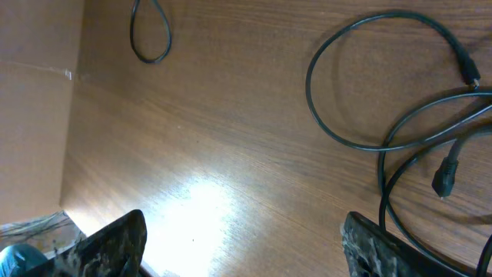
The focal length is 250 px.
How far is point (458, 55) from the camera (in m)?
0.224
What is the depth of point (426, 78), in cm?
23.8
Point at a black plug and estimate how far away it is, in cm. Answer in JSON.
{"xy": [443, 181], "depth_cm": 22.6}
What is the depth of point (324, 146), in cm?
29.5
